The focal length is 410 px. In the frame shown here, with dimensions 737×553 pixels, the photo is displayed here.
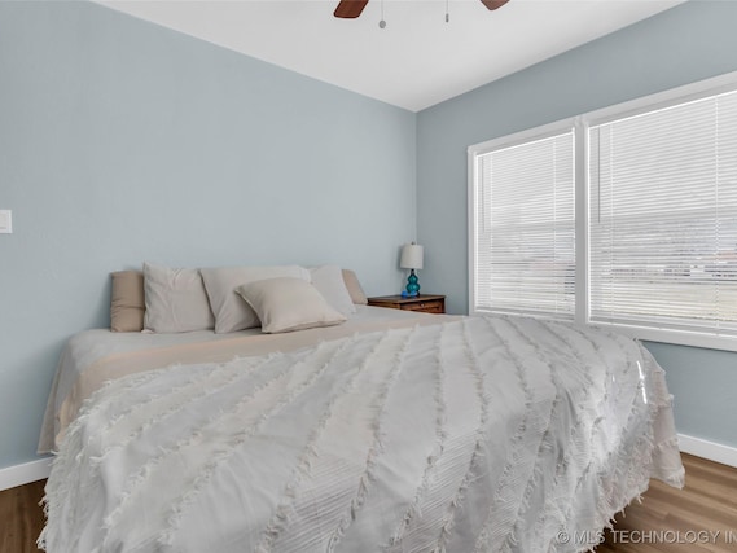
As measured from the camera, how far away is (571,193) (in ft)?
9.89

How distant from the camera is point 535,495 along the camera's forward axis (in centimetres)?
112

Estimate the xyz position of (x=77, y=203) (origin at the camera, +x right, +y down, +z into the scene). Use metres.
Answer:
(-1.62, -0.40, 2.36)

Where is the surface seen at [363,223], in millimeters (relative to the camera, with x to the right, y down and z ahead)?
(-44, -481, 3755)

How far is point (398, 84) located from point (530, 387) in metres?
3.05

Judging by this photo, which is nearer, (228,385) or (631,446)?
(228,385)

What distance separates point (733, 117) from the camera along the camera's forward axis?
88.0 inches

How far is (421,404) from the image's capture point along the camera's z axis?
1.04m

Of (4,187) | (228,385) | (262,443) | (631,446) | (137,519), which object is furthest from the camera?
(4,187)

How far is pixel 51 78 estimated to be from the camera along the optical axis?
2282 mm

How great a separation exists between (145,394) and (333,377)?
0.52 m

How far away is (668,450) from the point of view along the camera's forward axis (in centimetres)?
172

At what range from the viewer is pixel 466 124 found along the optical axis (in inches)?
146

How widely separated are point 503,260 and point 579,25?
5.72 ft

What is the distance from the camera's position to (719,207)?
2286mm

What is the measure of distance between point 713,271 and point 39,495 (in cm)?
380

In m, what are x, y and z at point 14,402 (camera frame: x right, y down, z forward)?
(-1.85, 0.66, 2.23)

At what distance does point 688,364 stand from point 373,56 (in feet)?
9.54

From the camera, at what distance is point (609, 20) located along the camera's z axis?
102 inches

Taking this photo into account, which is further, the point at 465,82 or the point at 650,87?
the point at 465,82

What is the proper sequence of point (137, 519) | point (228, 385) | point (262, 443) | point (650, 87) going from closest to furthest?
point (137, 519)
point (262, 443)
point (228, 385)
point (650, 87)

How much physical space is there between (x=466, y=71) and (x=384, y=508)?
334 centimetres

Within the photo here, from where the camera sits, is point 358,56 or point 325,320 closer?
point 325,320
